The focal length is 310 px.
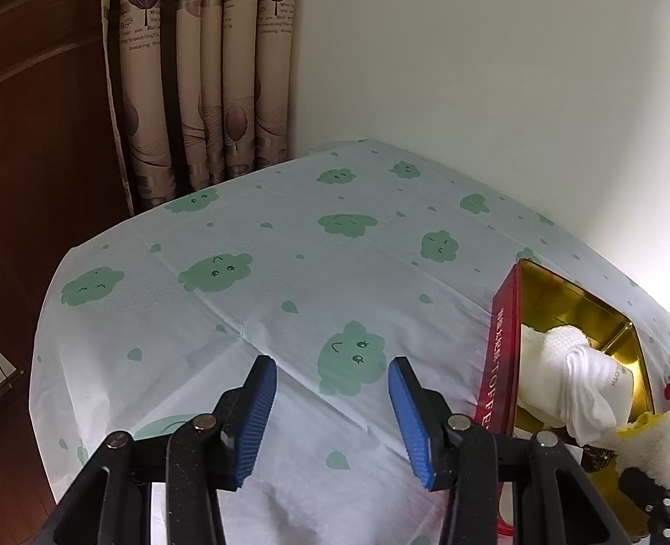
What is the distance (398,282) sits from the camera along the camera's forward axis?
0.275 m

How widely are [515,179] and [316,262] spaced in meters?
0.399

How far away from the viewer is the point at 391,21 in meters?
0.427

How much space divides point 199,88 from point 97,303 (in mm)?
512

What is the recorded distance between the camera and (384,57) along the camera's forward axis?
1.580 feet

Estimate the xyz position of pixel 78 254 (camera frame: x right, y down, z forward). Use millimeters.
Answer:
(-264, -20, 234)

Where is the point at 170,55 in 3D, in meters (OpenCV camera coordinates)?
(-0.317, -0.427, 0.422)

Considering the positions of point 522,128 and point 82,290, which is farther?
point 522,128

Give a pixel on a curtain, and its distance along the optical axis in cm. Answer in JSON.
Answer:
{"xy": [207, 62], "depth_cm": 48.4}

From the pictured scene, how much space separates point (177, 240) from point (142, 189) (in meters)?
0.401

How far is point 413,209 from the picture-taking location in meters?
0.385

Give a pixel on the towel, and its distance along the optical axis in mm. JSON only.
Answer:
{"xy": [565, 375], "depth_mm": 159}

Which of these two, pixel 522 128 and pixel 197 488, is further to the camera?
pixel 522 128

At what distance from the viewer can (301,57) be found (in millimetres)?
595

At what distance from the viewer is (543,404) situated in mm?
162

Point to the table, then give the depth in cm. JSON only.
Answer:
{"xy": [236, 326], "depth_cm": 20.8}

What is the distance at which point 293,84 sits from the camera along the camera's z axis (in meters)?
0.649

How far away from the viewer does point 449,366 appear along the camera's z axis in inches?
8.35

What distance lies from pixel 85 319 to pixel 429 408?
25.0 centimetres
